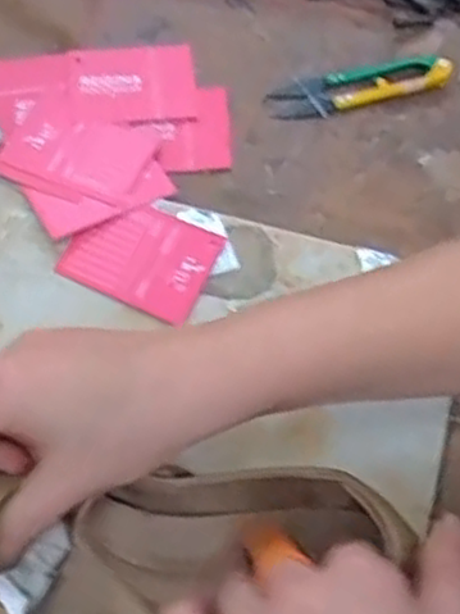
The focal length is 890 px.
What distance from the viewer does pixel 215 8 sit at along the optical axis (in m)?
0.54

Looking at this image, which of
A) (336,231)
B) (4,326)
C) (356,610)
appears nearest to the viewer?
(356,610)

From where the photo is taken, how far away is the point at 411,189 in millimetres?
488

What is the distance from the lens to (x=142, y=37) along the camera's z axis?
0.52 meters

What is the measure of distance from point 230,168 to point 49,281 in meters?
0.12

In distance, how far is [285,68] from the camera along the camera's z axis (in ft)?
1.72

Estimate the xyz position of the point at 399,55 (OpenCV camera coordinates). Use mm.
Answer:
(100, -149, 532)

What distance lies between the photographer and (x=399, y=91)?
50.8 cm

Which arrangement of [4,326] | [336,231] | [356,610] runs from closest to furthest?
1. [356,610]
2. [4,326]
3. [336,231]

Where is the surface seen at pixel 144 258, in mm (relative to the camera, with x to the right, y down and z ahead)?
(-44, -25, 453)

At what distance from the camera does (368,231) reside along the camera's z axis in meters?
0.48

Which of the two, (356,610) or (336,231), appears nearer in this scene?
(356,610)

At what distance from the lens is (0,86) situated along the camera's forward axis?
50.8cm

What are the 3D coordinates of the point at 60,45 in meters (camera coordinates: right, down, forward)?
(-0.102, -0.158, 0.523)

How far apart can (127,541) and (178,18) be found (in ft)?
1.01

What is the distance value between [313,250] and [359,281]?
129 mm

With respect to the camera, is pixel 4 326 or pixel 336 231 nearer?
pixel 4 326

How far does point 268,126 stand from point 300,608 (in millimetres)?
293

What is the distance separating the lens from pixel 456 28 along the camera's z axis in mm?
538

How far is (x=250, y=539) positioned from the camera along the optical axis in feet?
1.24

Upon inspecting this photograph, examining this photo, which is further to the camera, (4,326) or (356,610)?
(4,326)

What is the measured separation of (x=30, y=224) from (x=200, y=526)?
0.18 m

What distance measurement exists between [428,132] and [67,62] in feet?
0.69
